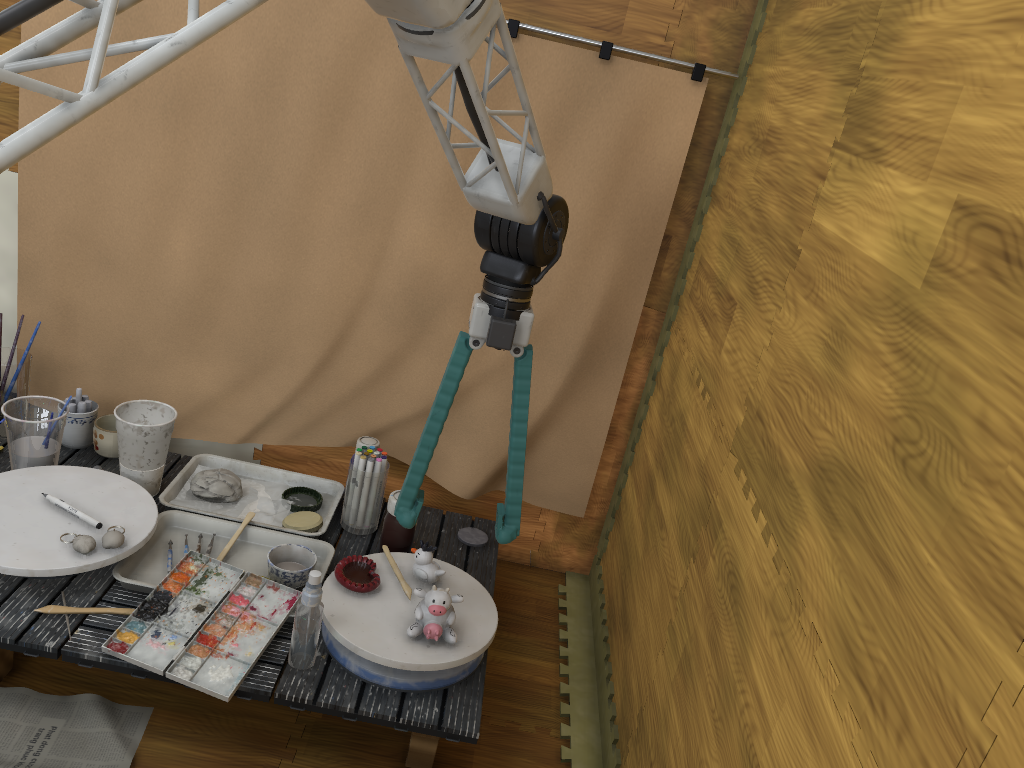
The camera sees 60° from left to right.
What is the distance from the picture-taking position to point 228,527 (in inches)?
57.87

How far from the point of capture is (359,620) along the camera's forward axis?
1263 mm

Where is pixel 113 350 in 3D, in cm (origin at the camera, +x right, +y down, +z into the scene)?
(-76.8, -6.5, 170.3)

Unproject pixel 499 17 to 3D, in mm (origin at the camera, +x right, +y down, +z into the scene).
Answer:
(-12, -341, 822)

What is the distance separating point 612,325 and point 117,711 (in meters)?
1.02

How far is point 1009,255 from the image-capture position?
0.59 metres

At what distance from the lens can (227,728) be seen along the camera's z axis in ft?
4.26

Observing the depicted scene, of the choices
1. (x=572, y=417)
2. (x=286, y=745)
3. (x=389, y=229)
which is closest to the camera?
(x=286, y=745)

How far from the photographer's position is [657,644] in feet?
4.09

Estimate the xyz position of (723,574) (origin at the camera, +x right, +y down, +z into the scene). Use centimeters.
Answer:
(24.6, 22.2, 102.8)

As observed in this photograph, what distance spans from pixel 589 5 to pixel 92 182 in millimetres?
929

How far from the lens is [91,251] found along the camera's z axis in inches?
64.43

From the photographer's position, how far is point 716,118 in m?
1.54

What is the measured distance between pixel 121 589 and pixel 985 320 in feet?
3.90

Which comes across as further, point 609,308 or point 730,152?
point 609,308

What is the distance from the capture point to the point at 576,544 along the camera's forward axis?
1.85m

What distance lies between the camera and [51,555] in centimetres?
124.8

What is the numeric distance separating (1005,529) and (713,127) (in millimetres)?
1145

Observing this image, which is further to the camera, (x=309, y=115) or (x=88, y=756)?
(x=309, y=115)

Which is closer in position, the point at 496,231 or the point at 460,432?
the point at 496,231

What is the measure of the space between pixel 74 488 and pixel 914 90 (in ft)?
4.26

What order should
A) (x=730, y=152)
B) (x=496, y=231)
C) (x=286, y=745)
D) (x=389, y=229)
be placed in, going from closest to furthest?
(x=496, y=231) → (x=286, y=745) → (x=730, y=152) → (x=389, y=229)

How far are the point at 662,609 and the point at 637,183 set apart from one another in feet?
2.38
